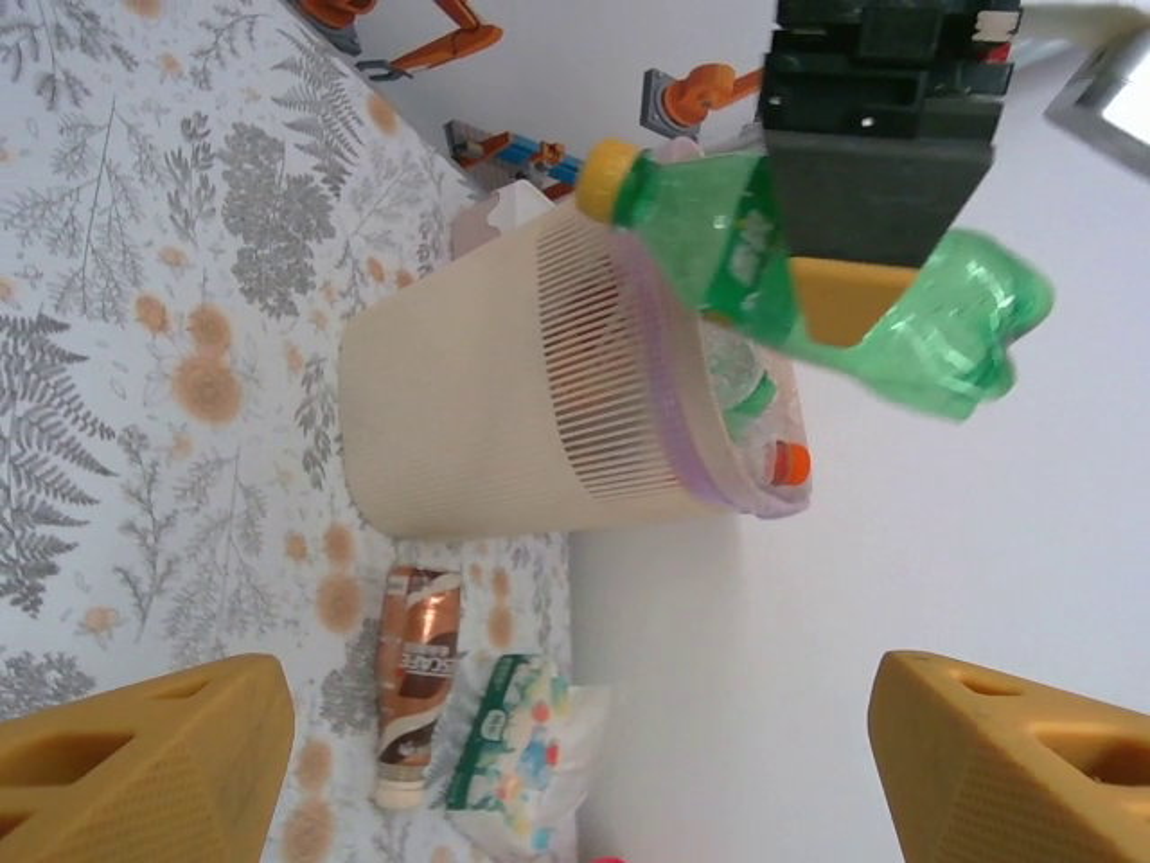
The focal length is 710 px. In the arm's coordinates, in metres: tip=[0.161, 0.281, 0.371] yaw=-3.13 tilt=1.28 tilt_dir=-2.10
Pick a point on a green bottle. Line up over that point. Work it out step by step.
Green bottle: at (705, 214)
Where the gripper would land: left of the picture
Gap right in the picture ≈ 0.088 m
Gap up in the picture ≈ 0.166 m
Picture right, in the arm's axes = (cos(yaw), sin(yaw)) = (cos(-3.13), sin(-3.13)) = (-1.000, -0.012)
Picture up, in the arm's axes = (-sin(yaw), cos(yaw)) = (0.012, -1.000)
Move = gap right · picture right + gap up · picture up = 0.088 · (-1.000, -0.012) + 0.166 · (0.012, -1.000) = (-0.086, -0.167) m
New position = tip + move = (0.161, 0.281) + (-0.086, -0.167) = (0.075, 0.114) m
Length of the move = √((-0.086)² + (-0.167)²) = 0.188 m
Lined up to begin with (within 0.02 m)? 0.188 ≥ 0.02, so no
